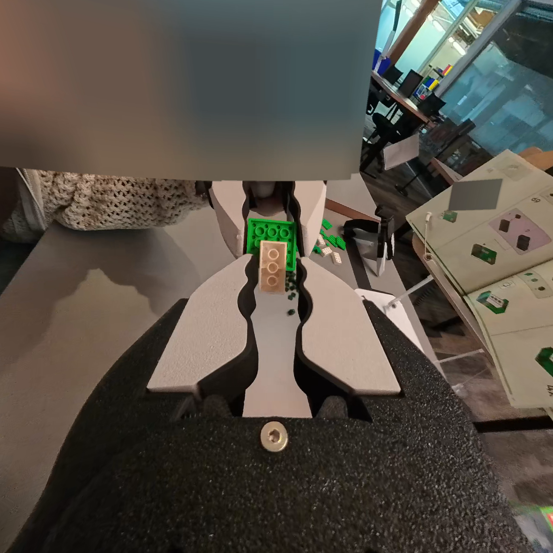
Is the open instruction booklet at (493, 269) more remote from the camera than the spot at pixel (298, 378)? yes
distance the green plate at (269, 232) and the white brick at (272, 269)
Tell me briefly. That's roughly 1.1 inches.
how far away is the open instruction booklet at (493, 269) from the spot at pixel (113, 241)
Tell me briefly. Roughly 22.6 inches.
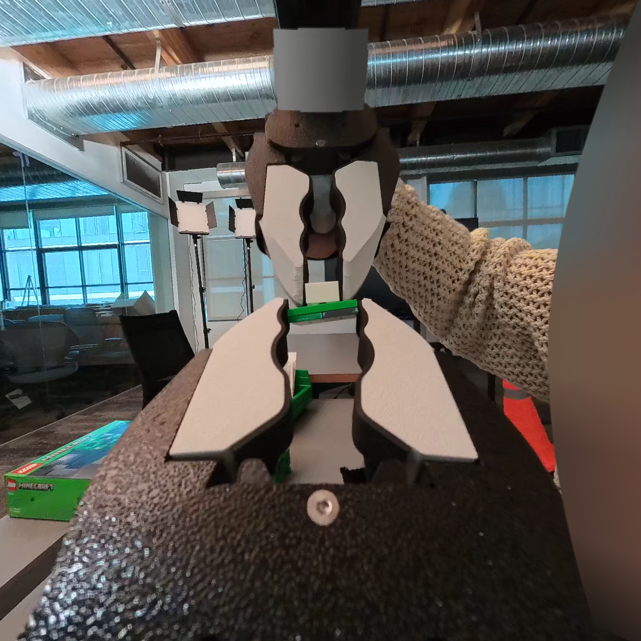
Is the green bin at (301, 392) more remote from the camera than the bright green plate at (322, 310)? yes
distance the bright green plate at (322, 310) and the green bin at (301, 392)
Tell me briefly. That's roughly 29.2 inches.
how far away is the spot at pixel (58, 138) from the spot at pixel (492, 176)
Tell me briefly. Roughly 211.3 inches.
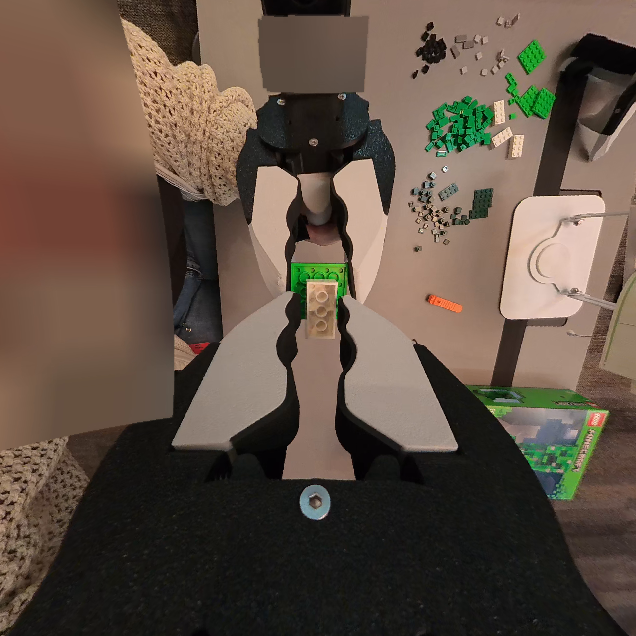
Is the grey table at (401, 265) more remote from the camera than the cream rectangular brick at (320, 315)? yes
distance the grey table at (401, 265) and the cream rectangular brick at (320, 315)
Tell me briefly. That's roughly 15.9 inches.
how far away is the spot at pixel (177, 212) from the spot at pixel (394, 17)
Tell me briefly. Roughly 17.7 inches.
